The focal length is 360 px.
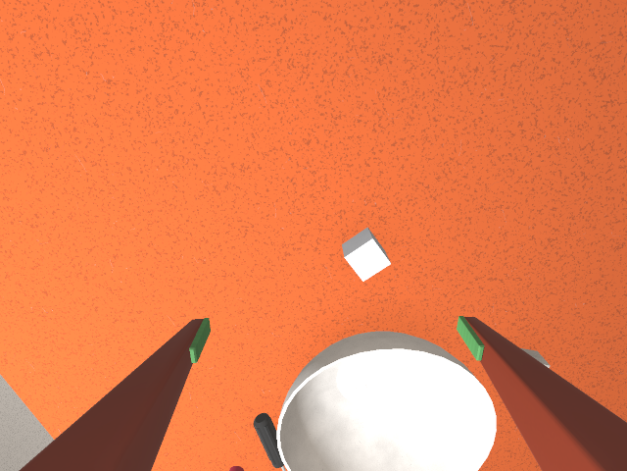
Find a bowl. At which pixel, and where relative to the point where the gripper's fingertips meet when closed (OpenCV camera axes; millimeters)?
(385,409), offset (74, 165, 272)

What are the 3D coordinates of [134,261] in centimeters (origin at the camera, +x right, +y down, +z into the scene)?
(-17.4, 2.5, 34.7)

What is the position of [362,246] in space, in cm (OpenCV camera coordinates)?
(4.3, 1.0, 30.9)

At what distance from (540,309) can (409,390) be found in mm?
161

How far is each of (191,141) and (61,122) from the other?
0.11m

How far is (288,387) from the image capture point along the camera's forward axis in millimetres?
401

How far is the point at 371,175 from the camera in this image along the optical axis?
31.7cm

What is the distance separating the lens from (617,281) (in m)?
0.35

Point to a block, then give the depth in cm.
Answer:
[365,254], 31.1 cm

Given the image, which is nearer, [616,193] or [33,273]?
[616,193]

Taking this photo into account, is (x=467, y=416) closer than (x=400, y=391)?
Yes

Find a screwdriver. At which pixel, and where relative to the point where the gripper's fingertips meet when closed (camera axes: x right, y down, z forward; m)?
[268, 439], offset (-0.058, 0.197, 0.270)

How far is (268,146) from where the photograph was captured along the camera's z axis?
1.011ft

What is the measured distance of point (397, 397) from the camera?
40.2cm

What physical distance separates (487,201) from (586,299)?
0.16 metres

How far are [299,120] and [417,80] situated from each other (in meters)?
0.10

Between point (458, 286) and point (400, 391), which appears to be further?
point (400, 391)

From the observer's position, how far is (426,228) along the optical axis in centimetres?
33.5

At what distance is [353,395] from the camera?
401 millimetres

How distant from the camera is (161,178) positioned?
31.8 centimetres
